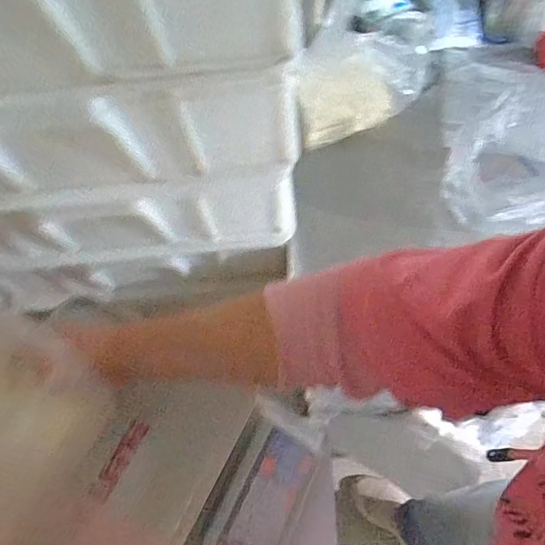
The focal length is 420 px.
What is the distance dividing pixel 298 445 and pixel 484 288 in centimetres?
29.8

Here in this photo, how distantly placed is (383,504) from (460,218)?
2.808 feet

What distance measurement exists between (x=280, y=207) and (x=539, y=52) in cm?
76.5

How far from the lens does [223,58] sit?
0.978 ft

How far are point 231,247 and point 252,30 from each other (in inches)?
11.27

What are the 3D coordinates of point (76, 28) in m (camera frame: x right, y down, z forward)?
(-0.118, -0.148, 0.267)

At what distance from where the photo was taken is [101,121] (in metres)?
0.339

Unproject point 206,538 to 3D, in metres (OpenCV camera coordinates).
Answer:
(-0.060, 0.243, 0.382)

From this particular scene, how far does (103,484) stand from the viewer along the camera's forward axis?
0.381m

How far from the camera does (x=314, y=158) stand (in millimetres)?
665

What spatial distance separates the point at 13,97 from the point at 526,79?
920 mm

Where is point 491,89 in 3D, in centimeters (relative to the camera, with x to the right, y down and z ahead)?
(43.4, -36.2, 81.8)

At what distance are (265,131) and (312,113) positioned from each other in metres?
0.339

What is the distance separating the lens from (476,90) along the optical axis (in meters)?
0.803

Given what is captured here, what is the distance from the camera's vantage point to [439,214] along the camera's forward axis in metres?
0.649

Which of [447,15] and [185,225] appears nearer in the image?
[185,225]

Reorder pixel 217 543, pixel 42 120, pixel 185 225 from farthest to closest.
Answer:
pixel 185 225
pixel 217 543
pixel 42 120

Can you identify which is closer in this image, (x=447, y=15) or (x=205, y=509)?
(x=205, y=509)

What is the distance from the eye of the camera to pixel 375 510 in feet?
3.637

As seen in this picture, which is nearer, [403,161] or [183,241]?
[183,241]

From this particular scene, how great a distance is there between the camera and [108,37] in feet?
0.901

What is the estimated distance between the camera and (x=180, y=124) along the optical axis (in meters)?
0.355

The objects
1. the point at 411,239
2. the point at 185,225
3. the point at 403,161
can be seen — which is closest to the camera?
the point at 185,225
